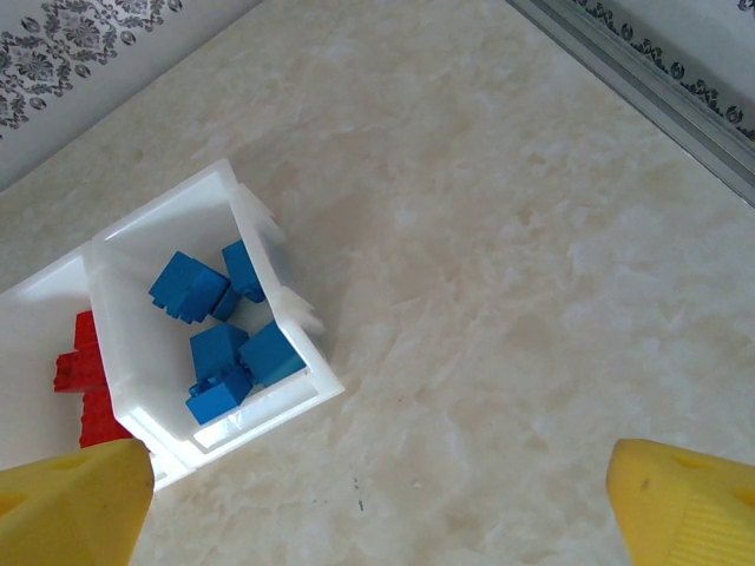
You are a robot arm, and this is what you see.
Q1. Should the end effector go left or right so it's aligned with the blue bricks at (218, 330)?
A) left
B) right
A1. A

Q2. How far from the tips of my gripper is the red bricks at (85, 377)?
A) 77.7 cm
B) 164.3 cm
C) 36.7 cm
A2. C

Q3. Robot, how far forward along the gripper's axis is the blue bricks at (218, 330) from your fingertips?
A) 74.9 cm
B) 22.5 cm
C) 41.0 cm
D) 136.6 cm
A3. B

